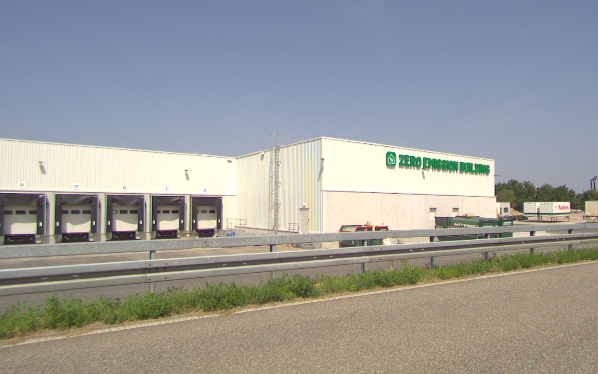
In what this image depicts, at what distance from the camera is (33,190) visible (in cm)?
3291

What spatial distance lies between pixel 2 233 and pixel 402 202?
112 feet

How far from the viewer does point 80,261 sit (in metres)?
4.95

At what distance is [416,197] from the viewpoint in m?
37.1

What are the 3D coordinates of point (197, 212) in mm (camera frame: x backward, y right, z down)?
(-41685, -10864, 2600)

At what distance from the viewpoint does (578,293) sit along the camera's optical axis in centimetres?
612

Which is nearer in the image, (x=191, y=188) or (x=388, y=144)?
(x=388, y=144)

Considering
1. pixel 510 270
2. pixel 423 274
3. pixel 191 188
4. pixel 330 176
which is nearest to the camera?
pixel 423 274

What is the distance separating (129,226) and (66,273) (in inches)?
826

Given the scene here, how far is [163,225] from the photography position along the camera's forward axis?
39745 mm

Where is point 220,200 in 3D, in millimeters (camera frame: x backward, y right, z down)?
(-42190, -8478, 1351)

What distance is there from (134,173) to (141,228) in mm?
5260

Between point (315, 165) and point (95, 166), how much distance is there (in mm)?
20708

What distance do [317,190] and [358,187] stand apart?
4078 millimetres

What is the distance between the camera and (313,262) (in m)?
6.73

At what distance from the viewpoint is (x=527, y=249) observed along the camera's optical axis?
9347 millimetres

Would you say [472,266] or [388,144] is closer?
[472,266]

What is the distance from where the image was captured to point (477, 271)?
785cm

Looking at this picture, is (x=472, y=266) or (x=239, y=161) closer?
(x=472, y=266)

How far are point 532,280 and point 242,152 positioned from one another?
37.0 meters

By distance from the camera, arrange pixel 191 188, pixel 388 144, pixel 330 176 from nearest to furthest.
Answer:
pixel 330 176
pixel 388 144
pixel 191 188

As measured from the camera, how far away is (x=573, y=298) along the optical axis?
19.2ft

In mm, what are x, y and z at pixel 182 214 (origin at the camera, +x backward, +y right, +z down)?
(-39924, -11847, 2705)
